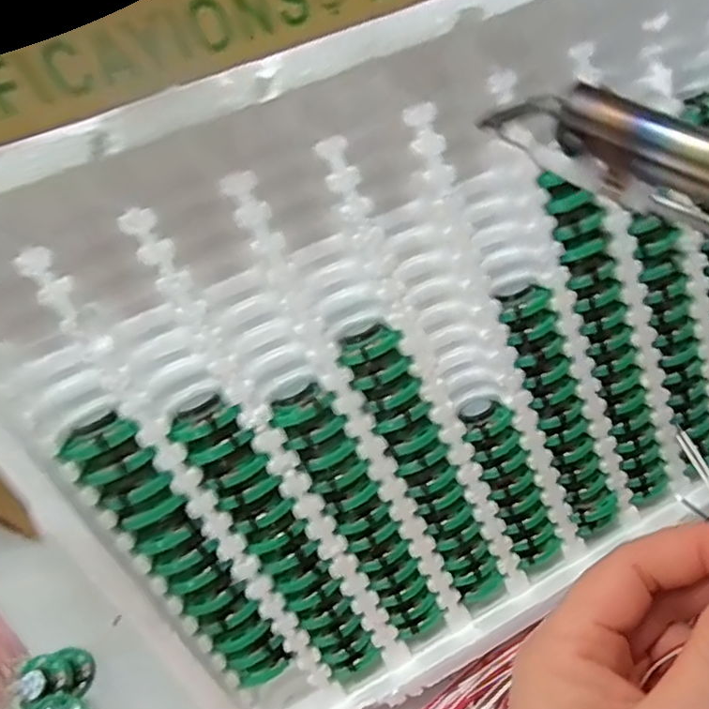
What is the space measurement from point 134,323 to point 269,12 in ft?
0.371

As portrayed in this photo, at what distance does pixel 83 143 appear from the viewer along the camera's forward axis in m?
0.219

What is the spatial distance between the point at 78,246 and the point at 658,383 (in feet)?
0.776

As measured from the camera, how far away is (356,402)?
265 millimetres

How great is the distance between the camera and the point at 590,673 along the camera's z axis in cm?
15.9

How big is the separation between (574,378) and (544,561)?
0.092 meters

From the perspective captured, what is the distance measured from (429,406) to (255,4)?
14.7cm

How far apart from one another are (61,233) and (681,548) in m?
0.220

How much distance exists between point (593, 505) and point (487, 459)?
0.201 ft

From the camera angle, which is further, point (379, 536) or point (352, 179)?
point (379, 536)

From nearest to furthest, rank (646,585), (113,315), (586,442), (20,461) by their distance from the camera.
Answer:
(646,585) → (20,461) → (113,315) → (586,442)

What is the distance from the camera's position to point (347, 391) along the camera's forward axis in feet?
0.864

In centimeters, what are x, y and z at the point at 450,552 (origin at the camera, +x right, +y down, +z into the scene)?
(4.5, 9.2, 29.0)

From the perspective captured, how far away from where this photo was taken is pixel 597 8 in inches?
9.72

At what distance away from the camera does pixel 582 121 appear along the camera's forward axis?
14.0 cm

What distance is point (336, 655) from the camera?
0.936ft

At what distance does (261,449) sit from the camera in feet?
0.856

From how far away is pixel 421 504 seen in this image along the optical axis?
0.917 ft

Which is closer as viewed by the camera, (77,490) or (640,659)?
(640,659)

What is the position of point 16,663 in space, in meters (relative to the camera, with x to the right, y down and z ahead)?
(-0.162, 0.157, 0.354)

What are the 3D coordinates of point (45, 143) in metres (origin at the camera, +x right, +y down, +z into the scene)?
(-0.080, -0.054, 0.218)

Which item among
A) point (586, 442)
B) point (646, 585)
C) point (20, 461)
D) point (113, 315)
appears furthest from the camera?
point (586, 442)
